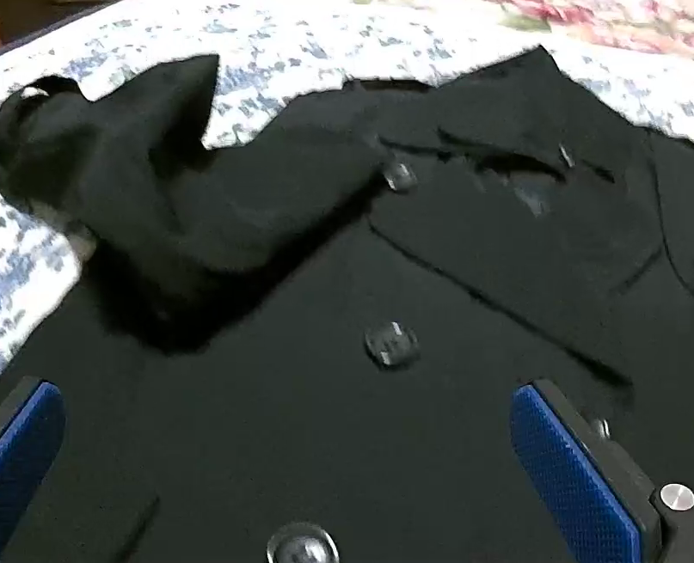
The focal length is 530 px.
| point column 467, row 227 camera distance | 27.7 cm |
| point column 404, row 113 camera range | 36.4 cm |
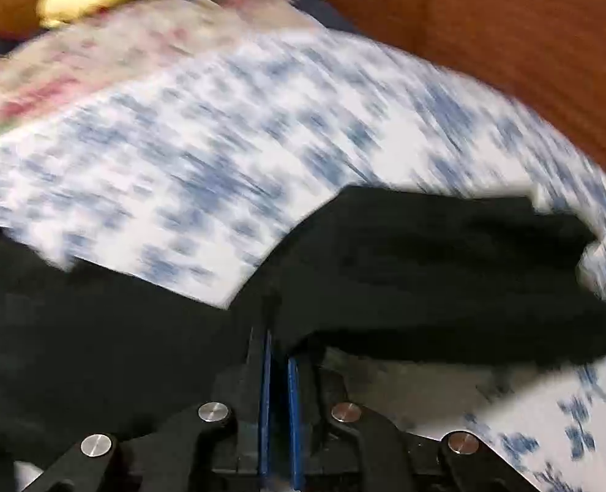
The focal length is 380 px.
| point column 163, row 464 camera distance | 5.9 cm |
| point column 125, row 456 camera range | 6.2 cm |
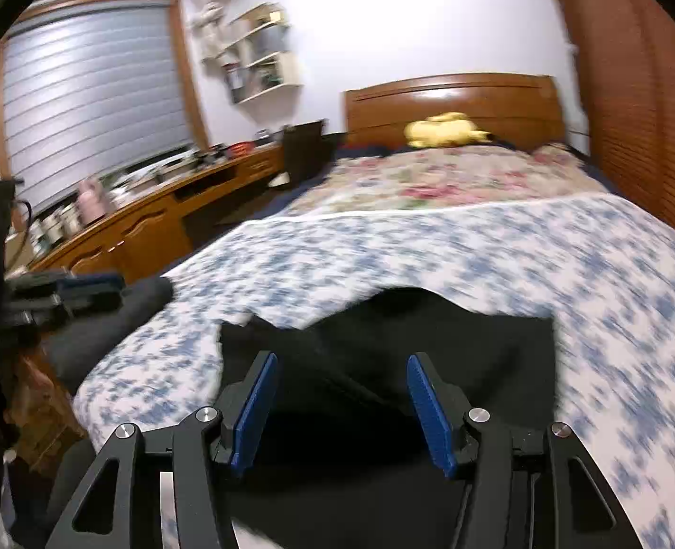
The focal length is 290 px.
| point column 171, row 156 camera distance | 165.6 cm |
| point column 430, row 391 camera range | 9.1 cm |
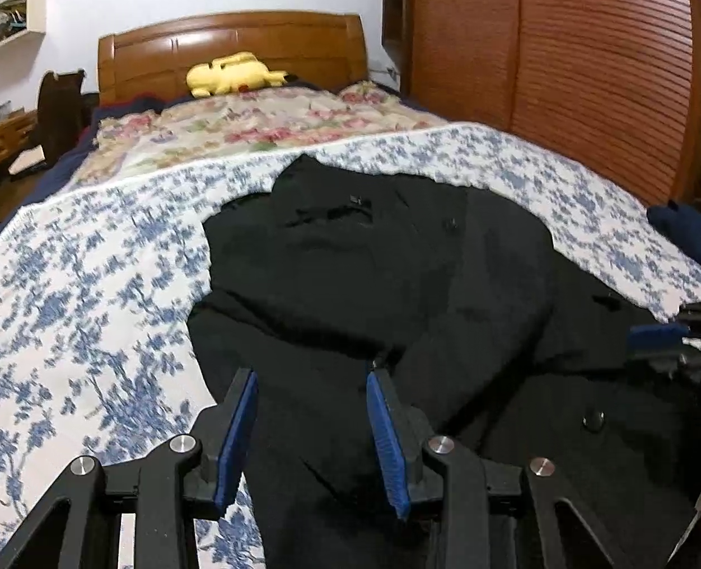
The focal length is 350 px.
| point column 570, row 250 camera distance | 43.4 cm |
| point column 461, row 196 camera range | 50.7 cm |
